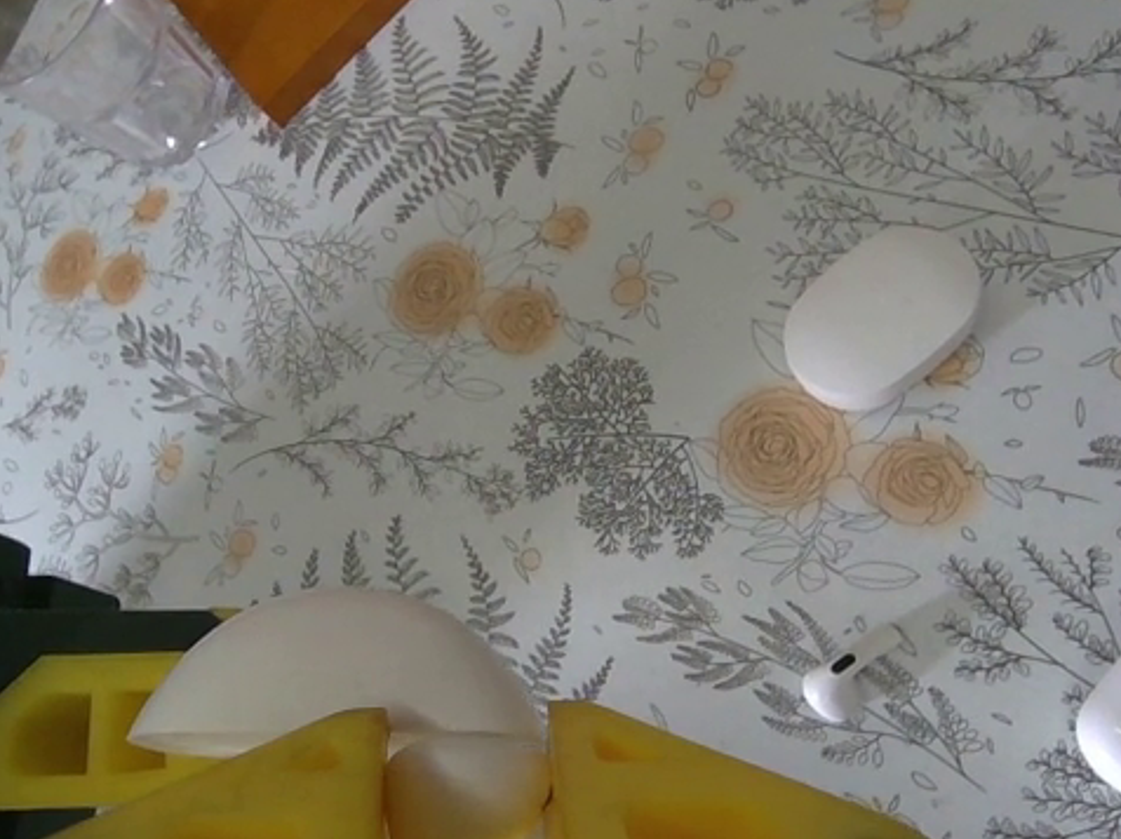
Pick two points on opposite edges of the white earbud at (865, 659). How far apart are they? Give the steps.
Actual size: about 3.4 cm
Edge pixels: (816, 710), (897, 628)
Apparent size = sqrt((897 - 816)^2 + (710 - 628)^2) = 115 px
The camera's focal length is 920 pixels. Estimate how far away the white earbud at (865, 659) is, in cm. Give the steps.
Depth = focal length * actual size / apparent size = 920 * 3.4 / 115 = 27.2 cm
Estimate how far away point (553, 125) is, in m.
0.368
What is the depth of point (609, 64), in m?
0.364
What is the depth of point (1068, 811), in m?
0.238
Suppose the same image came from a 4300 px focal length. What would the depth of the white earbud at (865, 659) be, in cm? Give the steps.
Depth = focal length * actual size / apparent size = 4300 * 3.4 / 115 = 127.1 cm
